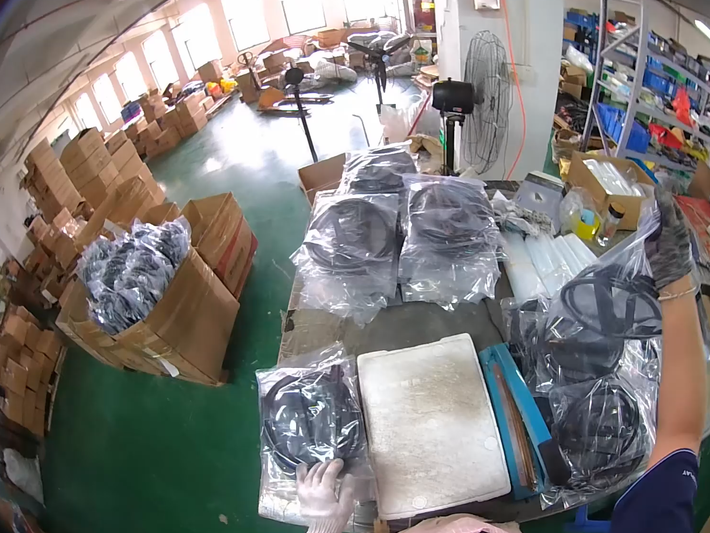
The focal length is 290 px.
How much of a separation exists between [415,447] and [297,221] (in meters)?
2.096

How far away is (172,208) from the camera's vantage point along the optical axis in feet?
5.618

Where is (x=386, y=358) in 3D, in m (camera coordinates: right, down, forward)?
(0.074, 0.223, 0.684)

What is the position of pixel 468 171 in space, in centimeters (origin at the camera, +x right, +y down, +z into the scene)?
(45.1, -38.6, 107.4)

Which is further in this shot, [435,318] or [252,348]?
[252,348]

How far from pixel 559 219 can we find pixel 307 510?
1.133m

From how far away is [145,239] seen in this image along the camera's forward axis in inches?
48.61

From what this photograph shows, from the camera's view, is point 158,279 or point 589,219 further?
point 158,279

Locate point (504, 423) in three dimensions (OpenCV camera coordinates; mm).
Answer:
(320, 340, 507)

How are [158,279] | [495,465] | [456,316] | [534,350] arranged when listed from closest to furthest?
[495,465], [534,350], [456,316], [158,279]

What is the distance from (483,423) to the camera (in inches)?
20.62

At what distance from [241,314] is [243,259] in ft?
1.258

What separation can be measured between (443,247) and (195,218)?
6.234 feet

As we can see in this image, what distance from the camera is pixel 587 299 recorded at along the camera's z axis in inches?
14.82

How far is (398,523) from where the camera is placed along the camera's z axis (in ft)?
1.515

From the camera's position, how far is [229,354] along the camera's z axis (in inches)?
66.92

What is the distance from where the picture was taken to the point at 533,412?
1.351ft

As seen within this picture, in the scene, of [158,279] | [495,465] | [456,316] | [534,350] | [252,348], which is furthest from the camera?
[252,348]

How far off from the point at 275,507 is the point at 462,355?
0.600 m

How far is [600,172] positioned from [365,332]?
3.947ft

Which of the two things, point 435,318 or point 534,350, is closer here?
point 534,350

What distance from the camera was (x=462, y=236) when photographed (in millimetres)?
661

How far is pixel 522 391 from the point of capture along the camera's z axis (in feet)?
1.536
